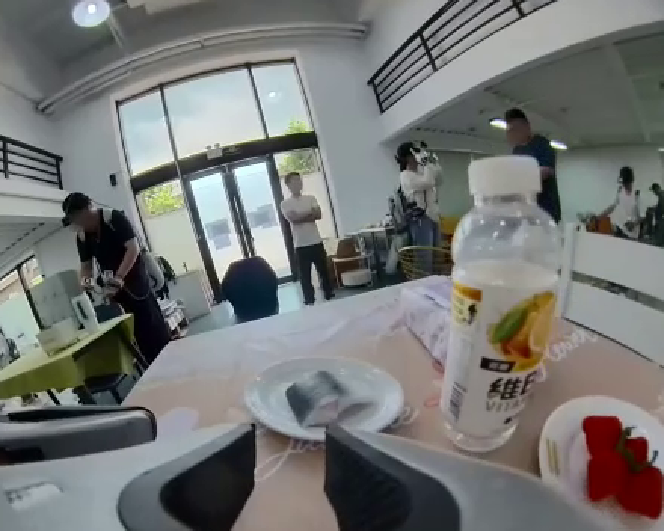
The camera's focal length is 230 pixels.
Does the photo show a plate? Yes or no? yes
